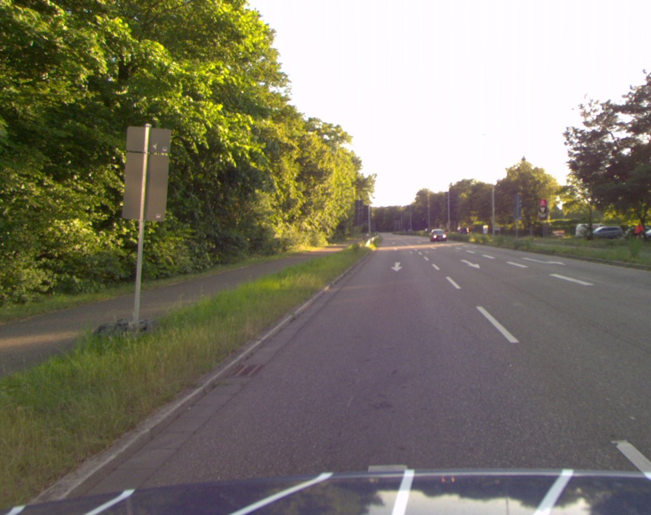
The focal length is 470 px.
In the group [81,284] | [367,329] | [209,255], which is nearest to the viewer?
[367,329]

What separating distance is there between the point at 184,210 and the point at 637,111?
34.5 m

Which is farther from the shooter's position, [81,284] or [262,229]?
[262,229]

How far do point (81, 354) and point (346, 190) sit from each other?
54004mm

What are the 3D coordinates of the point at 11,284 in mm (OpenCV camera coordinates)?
(-5909, 479, 10442)

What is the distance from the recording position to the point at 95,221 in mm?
12389

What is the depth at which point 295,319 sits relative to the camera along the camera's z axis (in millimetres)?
9301

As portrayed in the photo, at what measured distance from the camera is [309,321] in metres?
9.36

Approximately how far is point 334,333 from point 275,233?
21223 millimetres

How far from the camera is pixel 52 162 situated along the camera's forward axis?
13.1m

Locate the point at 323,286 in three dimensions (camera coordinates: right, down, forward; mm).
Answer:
(97, 785, 13361)

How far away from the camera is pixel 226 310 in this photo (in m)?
9.04

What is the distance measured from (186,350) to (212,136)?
944cm

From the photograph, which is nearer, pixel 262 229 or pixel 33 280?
pixel 33 280

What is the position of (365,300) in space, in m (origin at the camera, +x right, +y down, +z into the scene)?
(1.08, 1.04, 11.51)

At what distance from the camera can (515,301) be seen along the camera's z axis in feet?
32.4

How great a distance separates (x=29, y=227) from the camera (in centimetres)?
1129

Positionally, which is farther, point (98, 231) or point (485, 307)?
point (98, 231)

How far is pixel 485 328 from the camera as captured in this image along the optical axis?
759 centimetres

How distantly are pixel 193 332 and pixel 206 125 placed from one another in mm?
7157

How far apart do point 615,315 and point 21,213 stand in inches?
467

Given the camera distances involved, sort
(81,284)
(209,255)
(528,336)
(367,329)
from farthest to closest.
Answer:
1. (209,255)
2. (81,284)
3. (367,329)
4. (528,336)

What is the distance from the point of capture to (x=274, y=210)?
2820 centimetres
